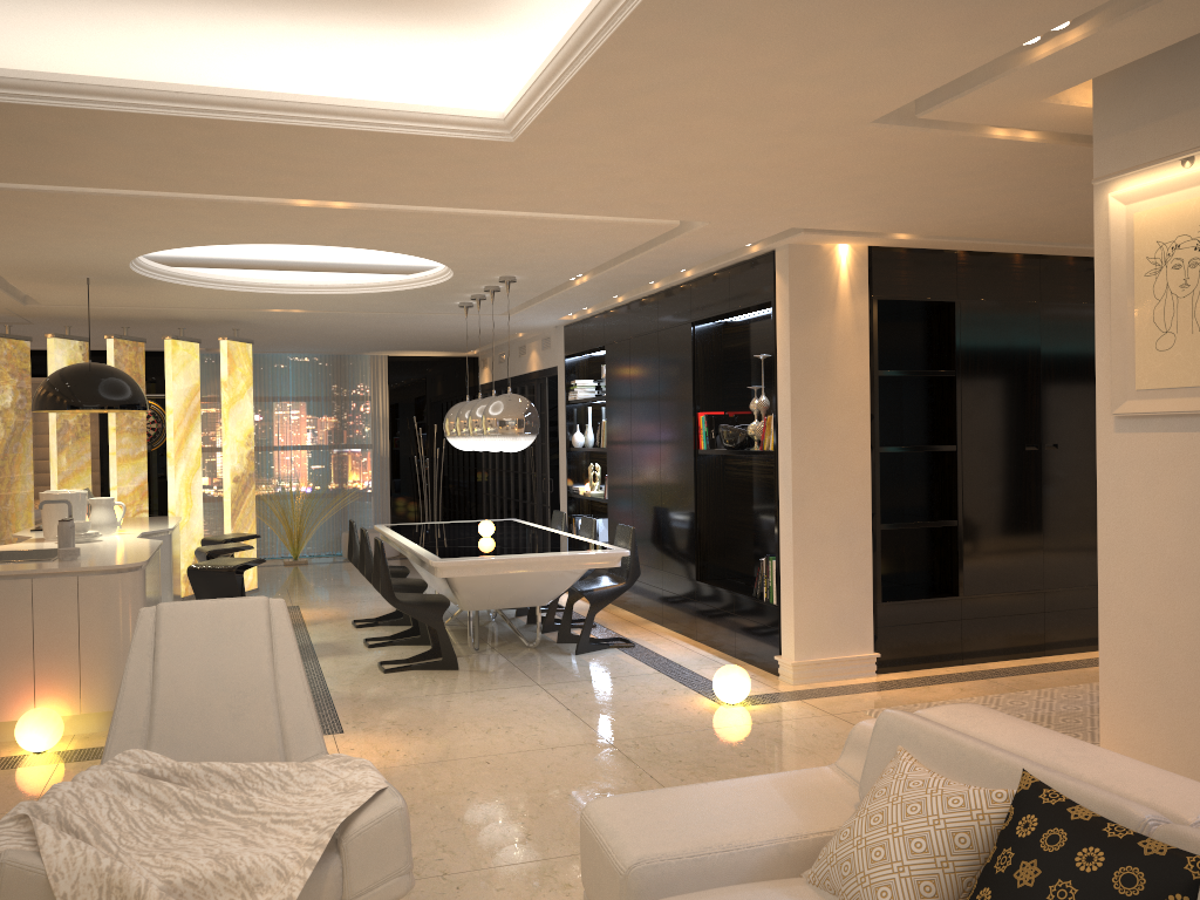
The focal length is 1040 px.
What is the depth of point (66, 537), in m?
5.623
